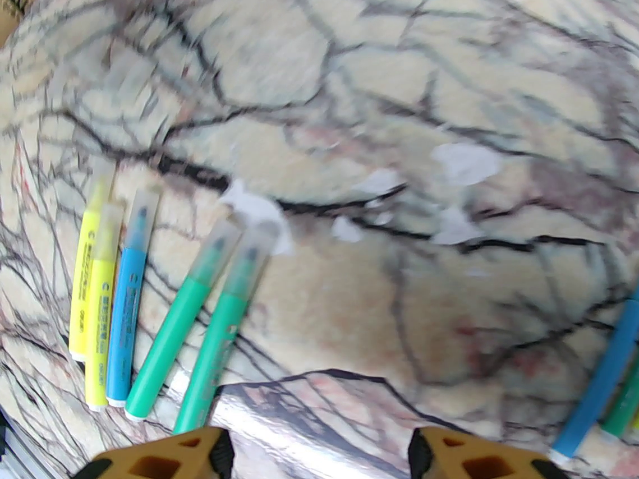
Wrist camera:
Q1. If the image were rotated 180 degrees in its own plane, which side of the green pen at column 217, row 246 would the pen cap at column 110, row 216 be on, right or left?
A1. right

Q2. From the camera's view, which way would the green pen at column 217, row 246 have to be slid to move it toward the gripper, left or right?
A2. right

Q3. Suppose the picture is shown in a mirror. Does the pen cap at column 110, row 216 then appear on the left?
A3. no

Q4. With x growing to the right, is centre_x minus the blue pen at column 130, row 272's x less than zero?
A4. no

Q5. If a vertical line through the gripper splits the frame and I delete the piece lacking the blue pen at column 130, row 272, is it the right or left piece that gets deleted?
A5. right

